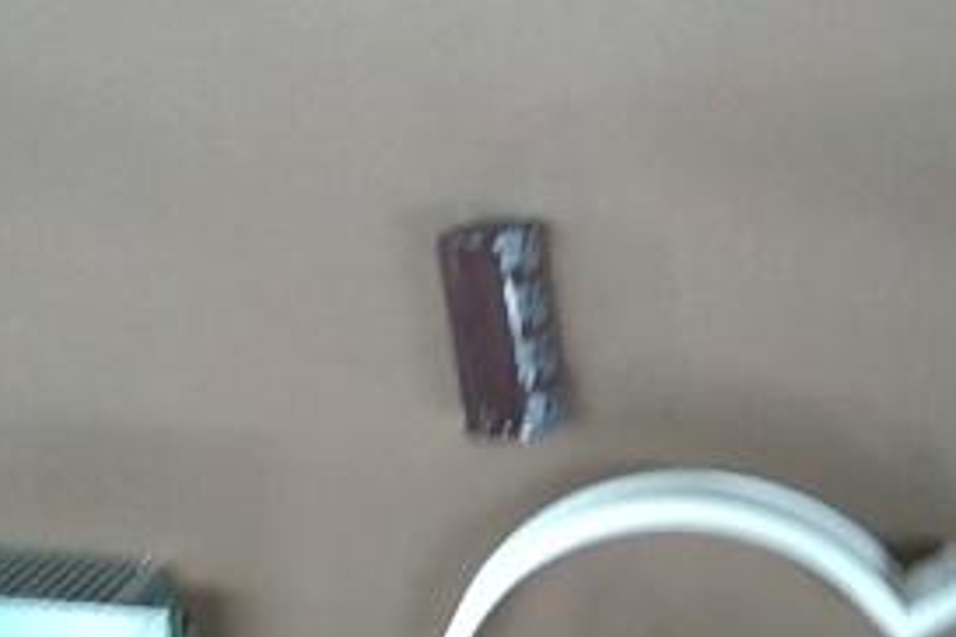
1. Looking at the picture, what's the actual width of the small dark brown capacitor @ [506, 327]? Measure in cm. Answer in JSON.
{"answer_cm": 3.1}
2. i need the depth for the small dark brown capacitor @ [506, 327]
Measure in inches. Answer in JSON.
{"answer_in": 15.3}
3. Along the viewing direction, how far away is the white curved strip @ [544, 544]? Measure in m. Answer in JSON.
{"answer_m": 0.407}
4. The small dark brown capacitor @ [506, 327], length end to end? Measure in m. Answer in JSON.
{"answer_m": 0.064}
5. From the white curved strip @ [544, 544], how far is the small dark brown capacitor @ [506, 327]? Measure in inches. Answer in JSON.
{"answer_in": 2.7}
